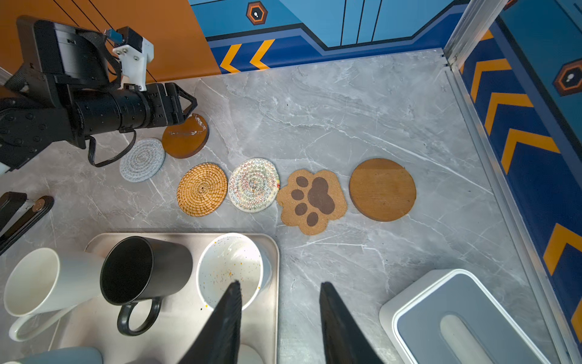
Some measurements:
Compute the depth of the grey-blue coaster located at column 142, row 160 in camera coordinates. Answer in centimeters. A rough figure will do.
46 centimeters
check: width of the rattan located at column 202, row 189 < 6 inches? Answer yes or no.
yes
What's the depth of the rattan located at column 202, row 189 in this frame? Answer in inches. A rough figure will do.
16 inches
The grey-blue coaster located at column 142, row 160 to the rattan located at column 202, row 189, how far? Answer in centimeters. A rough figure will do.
17 centimeters
